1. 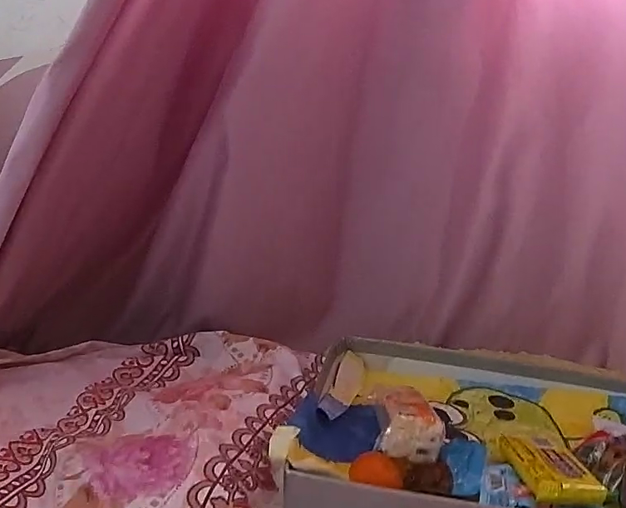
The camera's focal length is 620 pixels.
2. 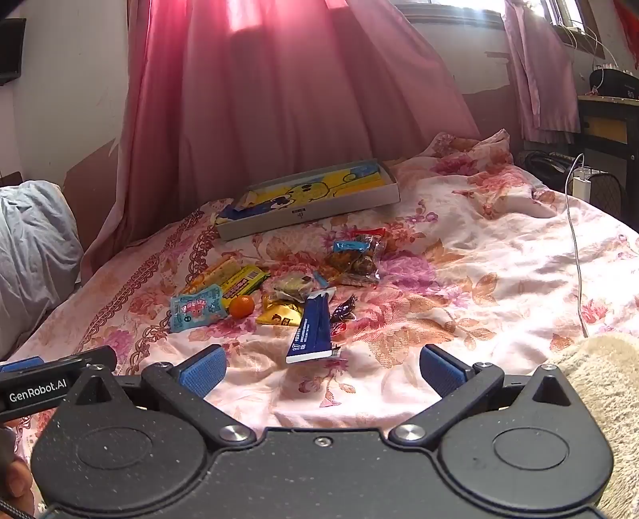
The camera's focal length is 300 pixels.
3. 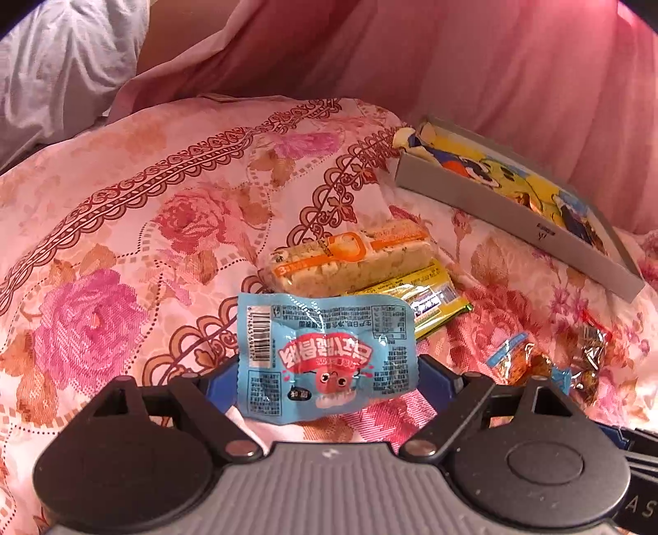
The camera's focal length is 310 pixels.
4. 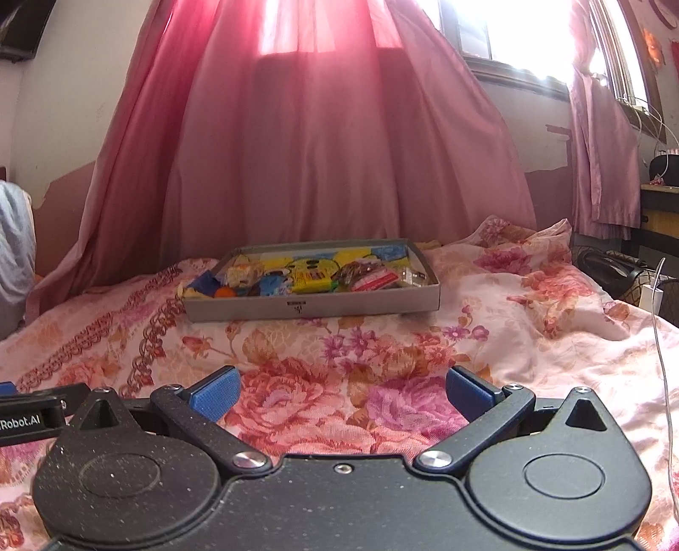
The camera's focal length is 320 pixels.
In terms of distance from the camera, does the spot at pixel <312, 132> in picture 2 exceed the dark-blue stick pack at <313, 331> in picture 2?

yes

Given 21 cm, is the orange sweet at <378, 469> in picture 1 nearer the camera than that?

no

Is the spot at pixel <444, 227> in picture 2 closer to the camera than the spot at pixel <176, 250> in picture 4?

yes

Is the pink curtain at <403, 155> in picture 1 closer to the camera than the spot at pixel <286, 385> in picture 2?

no

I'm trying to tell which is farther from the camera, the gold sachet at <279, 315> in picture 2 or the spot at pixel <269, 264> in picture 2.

spot at pixel <269, 264> in picture 2

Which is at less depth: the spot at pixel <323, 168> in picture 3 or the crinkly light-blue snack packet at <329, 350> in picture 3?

crinkly light-blue snack packet at <329, 350> in picture 3

